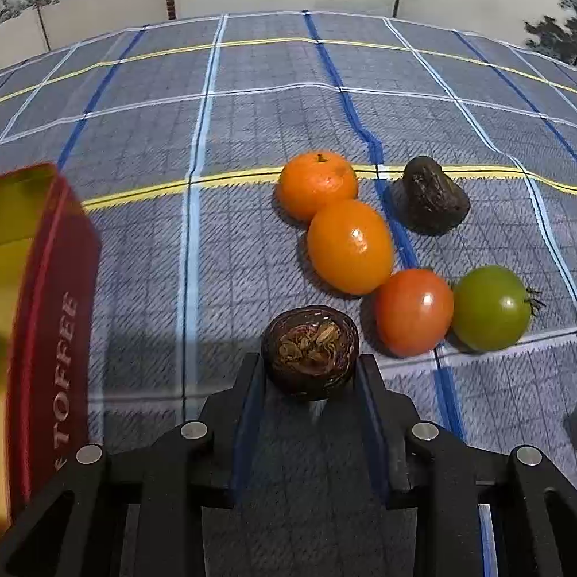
Which of the red tomato at (414,311) or the dark wrinkled fruit at (310,351) could be slid left, as the camera sees it, without getting any closer to the other?
Options: the dark wrinkled fruit | the red tomato
the dark wrinkled fruit
Switching this landscape shot to portrait by rotating it 90 degrees to the right, is the dark wrinkled fruit at (310,351) below or above the green tomato at (491,308)?
Options: below | above
above
Would the toffee tin at (57,320) sit on the left once the photo is rotated through 180 degrees?
Options: yes | no
no
Of two statements, 'the red tomato at (414,311) is left of the centre' and 'the red tomato at (414,311) is right of the centre', which is true, the first or the second?
Options: the second | the first
the second
